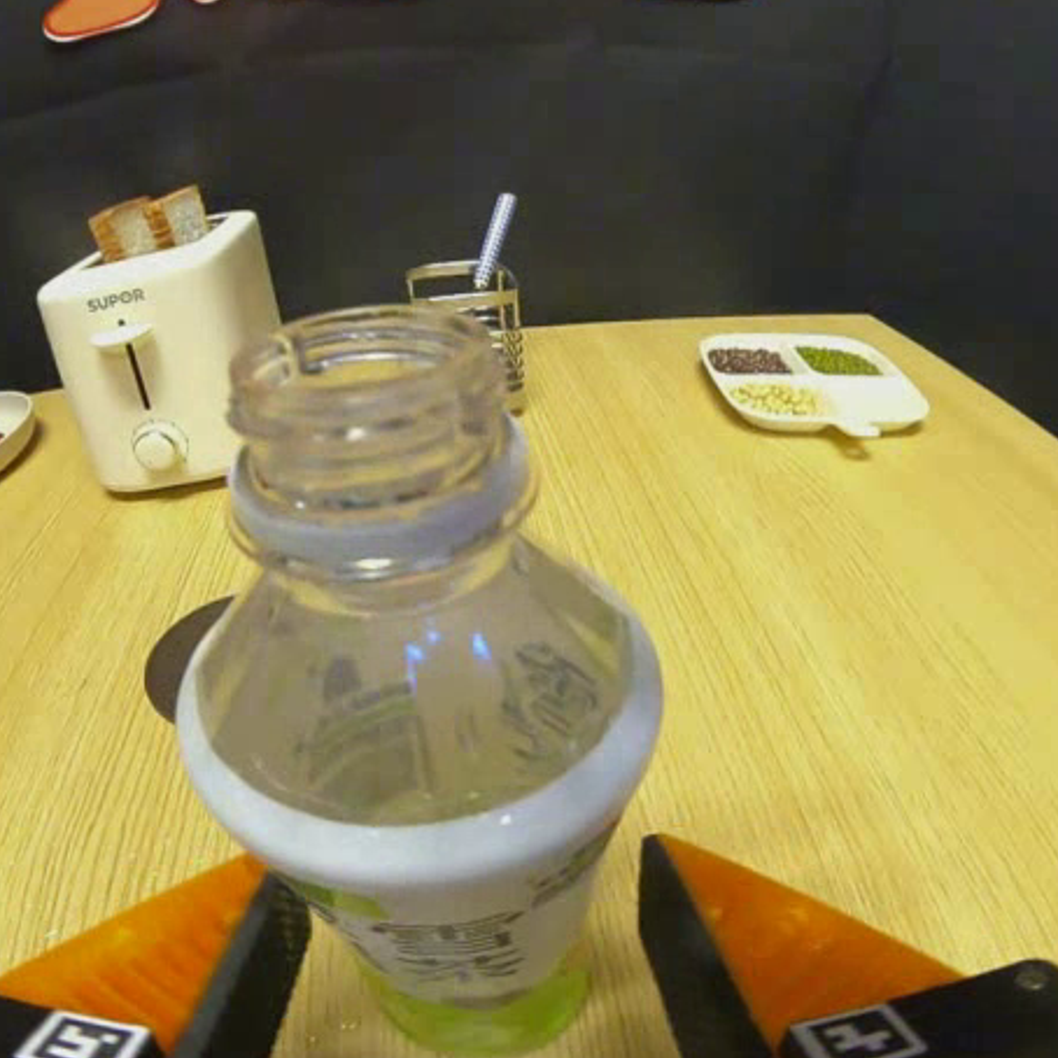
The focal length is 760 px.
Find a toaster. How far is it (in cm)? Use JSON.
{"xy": [154, 348], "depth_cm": 39.5}
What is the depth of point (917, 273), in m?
0.640
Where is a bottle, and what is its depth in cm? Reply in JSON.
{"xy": [418, 697], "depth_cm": 8.8}
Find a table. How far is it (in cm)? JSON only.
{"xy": [944, 672], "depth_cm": 28.9}
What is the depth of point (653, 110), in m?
0.558
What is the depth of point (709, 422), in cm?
49.8
